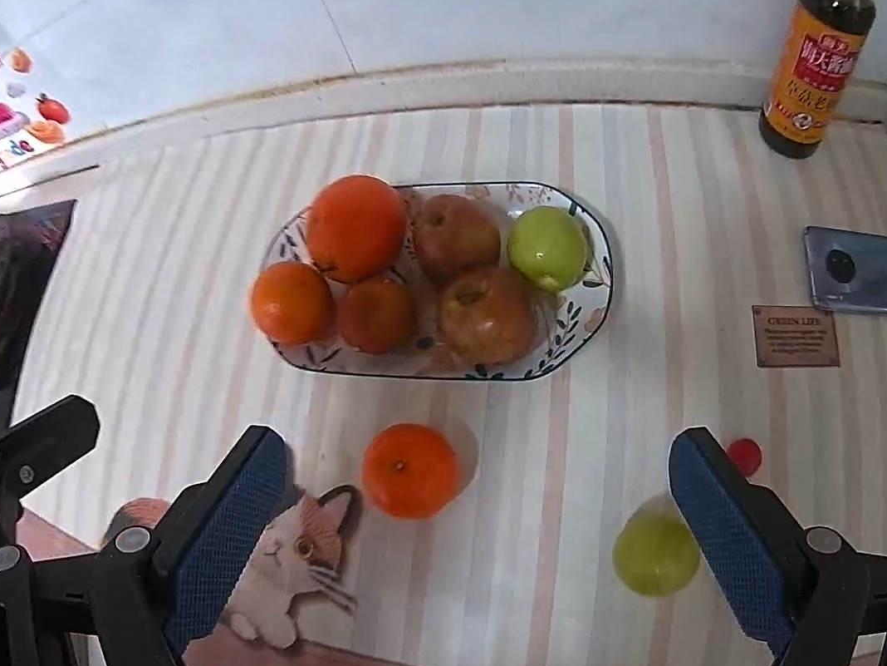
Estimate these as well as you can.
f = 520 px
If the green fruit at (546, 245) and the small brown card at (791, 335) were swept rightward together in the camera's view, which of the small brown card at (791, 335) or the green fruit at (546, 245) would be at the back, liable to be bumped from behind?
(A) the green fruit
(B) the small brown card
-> A
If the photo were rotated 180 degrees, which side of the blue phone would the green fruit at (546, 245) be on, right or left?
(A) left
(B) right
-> B
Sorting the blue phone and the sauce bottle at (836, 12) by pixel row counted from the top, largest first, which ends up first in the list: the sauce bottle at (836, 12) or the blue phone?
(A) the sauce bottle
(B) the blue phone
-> B
